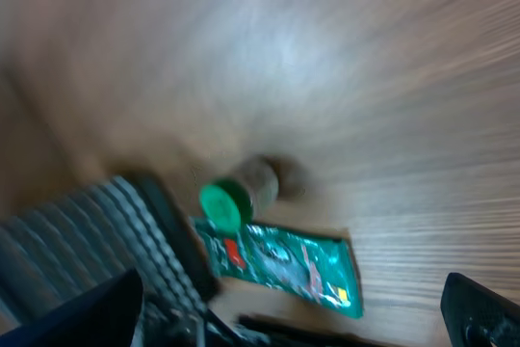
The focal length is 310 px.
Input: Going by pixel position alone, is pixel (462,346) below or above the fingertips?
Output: below
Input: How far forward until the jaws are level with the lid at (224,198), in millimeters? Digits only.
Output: 240
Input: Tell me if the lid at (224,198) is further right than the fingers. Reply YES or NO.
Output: NO
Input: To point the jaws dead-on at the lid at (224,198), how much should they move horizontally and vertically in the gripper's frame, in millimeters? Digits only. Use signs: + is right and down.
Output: -78, 103
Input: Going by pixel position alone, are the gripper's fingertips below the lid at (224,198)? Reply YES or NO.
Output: YES
